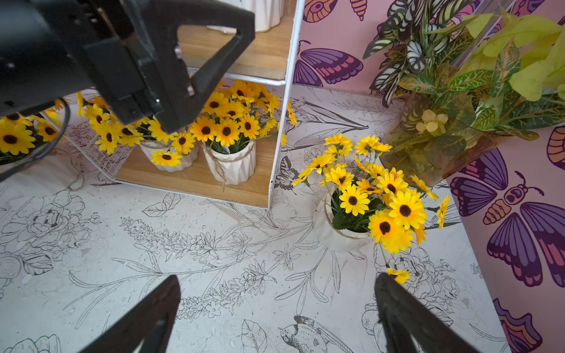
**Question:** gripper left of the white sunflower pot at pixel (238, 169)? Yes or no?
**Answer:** No

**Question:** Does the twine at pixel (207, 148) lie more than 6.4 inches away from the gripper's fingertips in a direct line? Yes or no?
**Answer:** Yes

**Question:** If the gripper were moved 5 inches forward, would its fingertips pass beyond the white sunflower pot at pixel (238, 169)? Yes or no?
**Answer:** No

